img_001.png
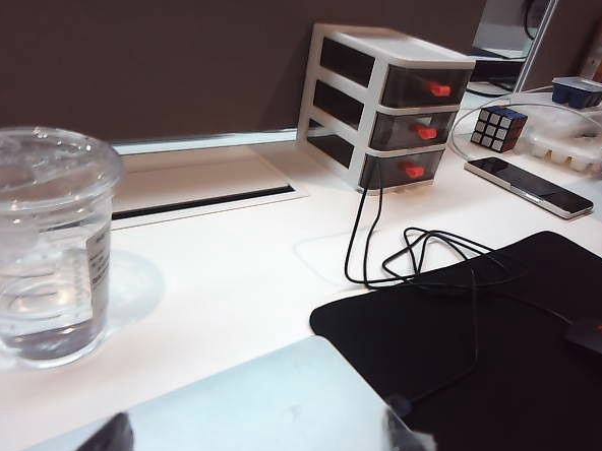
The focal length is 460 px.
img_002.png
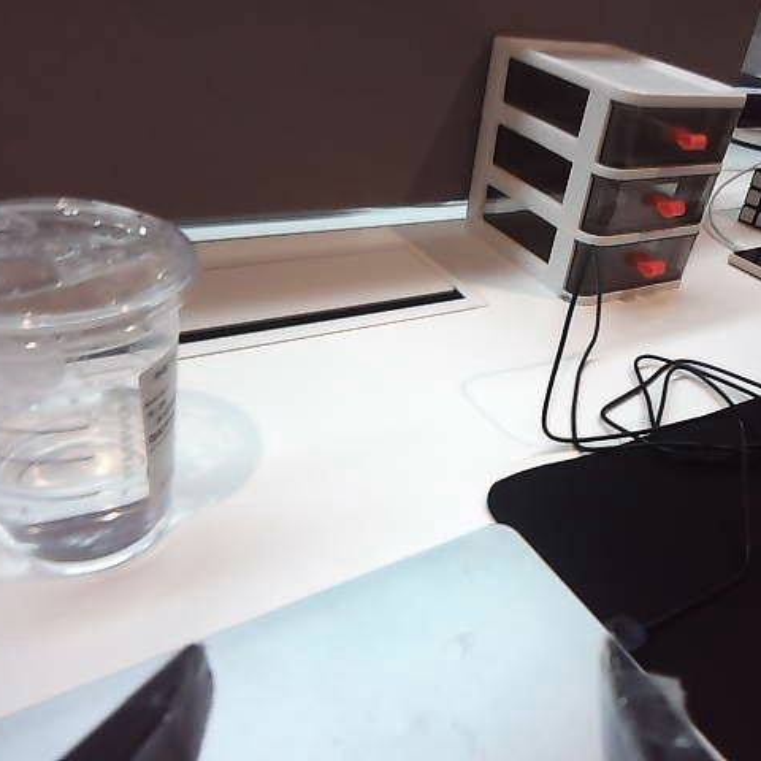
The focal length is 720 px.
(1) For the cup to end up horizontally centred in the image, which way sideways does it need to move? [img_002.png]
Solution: right
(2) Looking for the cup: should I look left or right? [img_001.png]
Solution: left
